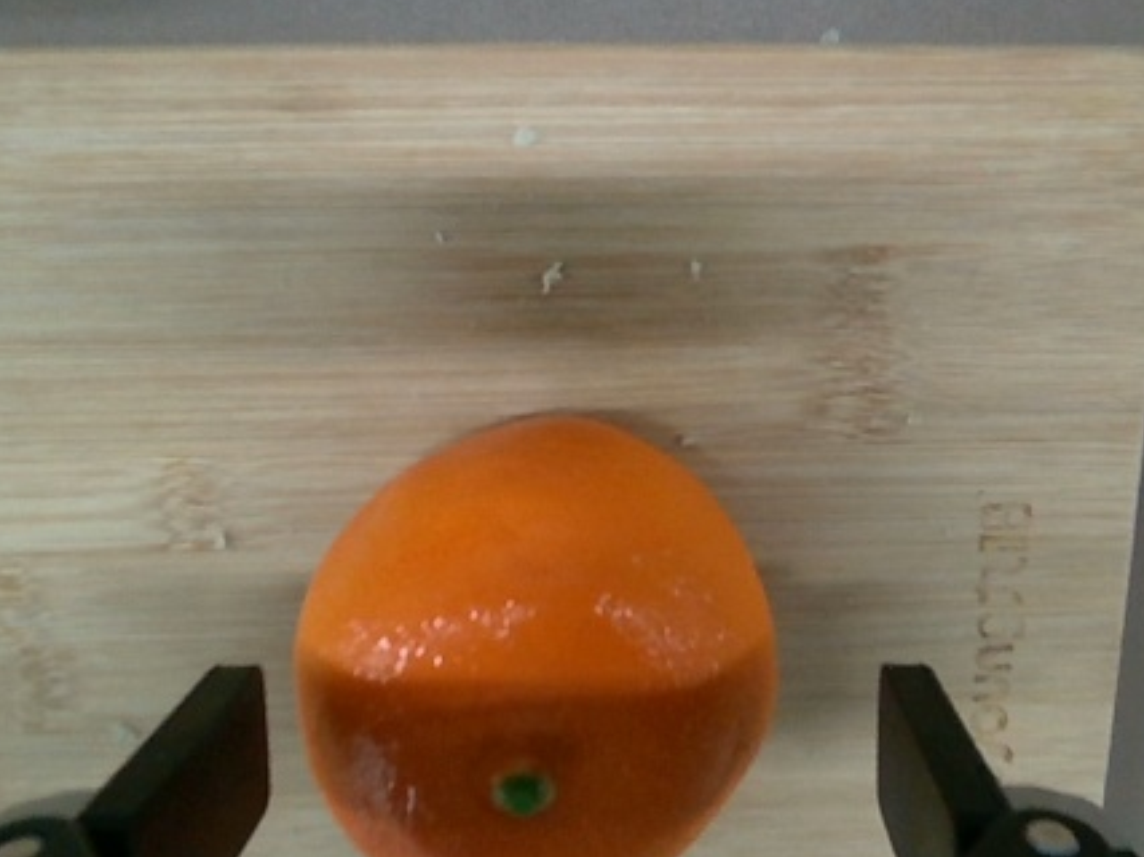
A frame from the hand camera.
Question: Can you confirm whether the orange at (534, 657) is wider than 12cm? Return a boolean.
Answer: False

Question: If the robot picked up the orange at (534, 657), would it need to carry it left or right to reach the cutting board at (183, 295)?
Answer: Left

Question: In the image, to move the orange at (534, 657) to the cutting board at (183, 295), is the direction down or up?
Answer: Up

